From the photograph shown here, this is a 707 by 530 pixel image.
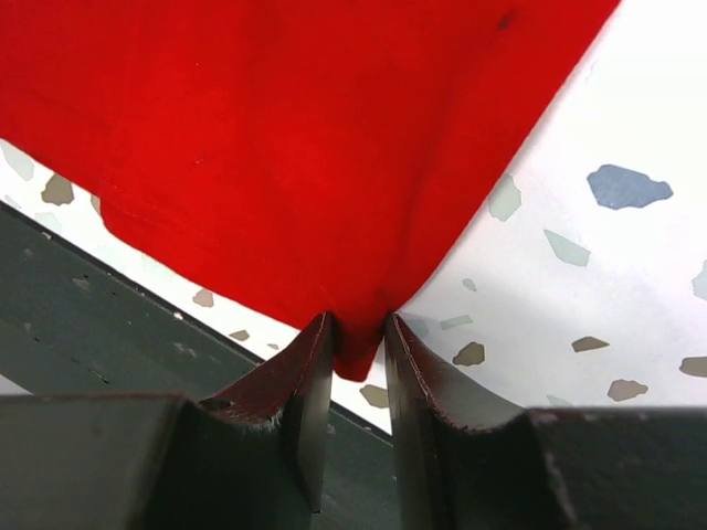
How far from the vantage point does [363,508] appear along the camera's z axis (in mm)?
196

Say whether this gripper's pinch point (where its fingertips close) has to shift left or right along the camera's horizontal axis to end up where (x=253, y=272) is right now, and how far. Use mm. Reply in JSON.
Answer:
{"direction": "left", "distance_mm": 37}

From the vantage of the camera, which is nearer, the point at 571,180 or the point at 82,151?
the point at 571,180

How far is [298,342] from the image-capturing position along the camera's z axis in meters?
0.113

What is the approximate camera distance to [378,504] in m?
0.191

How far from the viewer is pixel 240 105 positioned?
0.128 m

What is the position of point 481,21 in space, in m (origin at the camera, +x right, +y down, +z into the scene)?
(0.028, -0.059, 0.101)

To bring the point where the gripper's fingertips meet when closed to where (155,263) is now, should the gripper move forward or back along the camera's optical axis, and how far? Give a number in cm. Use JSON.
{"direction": "forward", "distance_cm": 2.3}

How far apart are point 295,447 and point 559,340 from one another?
0.094m

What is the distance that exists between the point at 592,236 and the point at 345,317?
7.9 cm

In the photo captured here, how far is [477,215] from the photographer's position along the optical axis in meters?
0.124

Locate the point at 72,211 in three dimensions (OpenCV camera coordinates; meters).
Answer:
(-0.117, -0.024, 0.173)

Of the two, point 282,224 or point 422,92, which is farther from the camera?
point 282,224

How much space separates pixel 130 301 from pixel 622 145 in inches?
7.31

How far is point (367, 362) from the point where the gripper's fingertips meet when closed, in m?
0.018

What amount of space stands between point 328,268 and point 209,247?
46mm

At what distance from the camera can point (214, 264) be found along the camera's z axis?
0.158m

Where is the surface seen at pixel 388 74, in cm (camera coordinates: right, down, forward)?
(0.7, -5.1, 11.2)

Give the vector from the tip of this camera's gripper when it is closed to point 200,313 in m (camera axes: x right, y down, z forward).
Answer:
(-0.064, -0.001, 0.027)

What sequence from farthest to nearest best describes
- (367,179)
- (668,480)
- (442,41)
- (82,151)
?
(82,151) > (367,179) > (442,41) > (668,480)

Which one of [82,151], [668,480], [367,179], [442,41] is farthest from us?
[82,151]

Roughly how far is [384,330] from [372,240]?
0.105ft

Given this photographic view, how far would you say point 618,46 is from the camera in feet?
0.318

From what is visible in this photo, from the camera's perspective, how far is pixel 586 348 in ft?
0.434

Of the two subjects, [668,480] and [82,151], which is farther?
[82,151]

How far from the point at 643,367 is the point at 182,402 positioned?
0.449ft

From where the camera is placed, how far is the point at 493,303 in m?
0.135
